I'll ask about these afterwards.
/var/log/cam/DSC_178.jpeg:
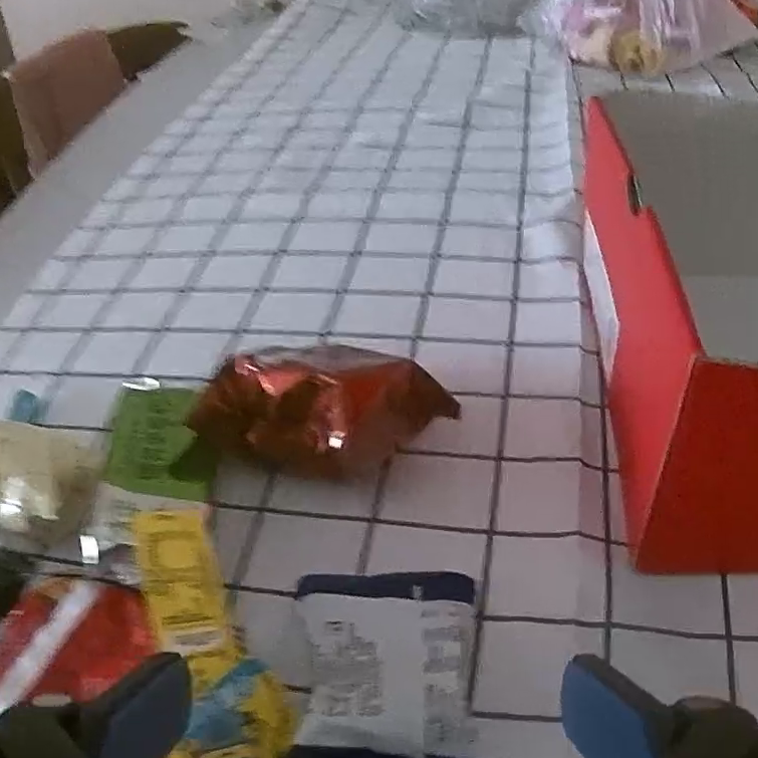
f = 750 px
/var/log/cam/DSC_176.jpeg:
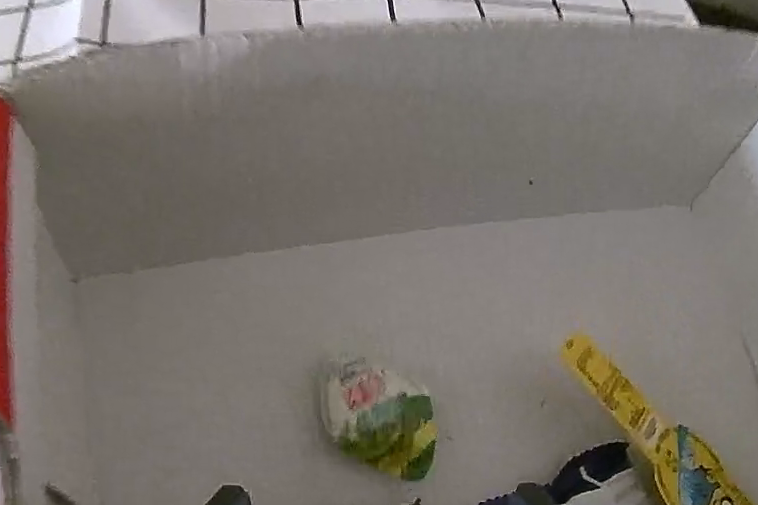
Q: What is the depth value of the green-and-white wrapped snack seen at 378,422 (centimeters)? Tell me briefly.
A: 24.5 centimeters, roughly.
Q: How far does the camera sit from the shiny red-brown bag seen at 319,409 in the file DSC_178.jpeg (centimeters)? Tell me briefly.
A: Roughly 27.5 centimeters.
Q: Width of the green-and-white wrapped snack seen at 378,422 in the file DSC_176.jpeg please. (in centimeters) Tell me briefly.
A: About 4.2 centimeters.
